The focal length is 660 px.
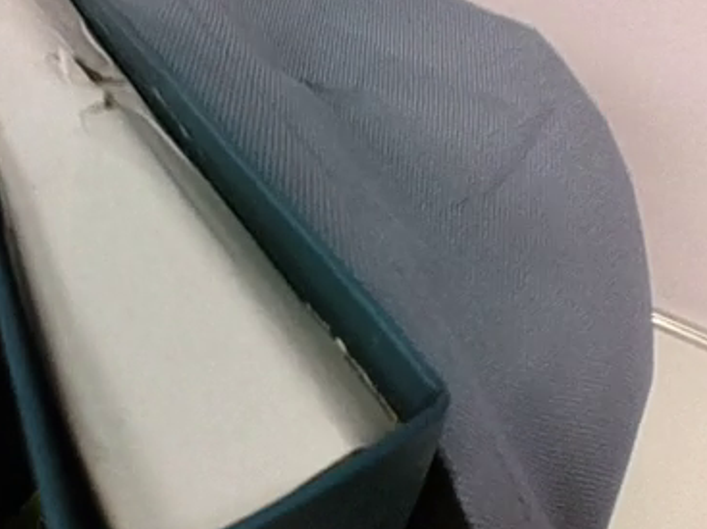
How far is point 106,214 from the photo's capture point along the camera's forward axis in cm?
8.6

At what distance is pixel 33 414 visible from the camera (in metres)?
0.066

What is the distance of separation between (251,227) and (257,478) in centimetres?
3.3

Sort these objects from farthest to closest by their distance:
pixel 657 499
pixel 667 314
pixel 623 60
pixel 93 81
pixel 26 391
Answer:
pixel 667 314 → pixel 623 60 → pixel 657 499 → pixel 93 81 → pixel 26 391

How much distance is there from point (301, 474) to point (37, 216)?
51 millimetres

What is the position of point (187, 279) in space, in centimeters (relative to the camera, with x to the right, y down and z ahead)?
(-2.0, 0.2, 8.0)

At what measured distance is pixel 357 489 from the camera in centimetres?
7.2

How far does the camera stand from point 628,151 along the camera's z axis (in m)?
0.542

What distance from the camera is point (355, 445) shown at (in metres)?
0.069

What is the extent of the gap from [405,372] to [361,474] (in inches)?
0.48

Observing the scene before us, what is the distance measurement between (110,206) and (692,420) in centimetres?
52.2

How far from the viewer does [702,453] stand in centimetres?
46.1

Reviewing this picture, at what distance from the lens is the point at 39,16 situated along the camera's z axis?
120 mm

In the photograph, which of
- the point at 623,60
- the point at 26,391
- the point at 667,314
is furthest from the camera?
the point at 667,314

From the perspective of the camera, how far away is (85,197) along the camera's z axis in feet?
0.286

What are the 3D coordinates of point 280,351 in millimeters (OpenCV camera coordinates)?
(-8, 10, 75)

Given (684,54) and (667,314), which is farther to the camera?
(667,314)

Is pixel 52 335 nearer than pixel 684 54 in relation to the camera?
Yes

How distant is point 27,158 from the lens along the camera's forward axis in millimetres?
92

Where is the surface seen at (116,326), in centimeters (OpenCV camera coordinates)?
(-2.8, 0.7, 7.5)
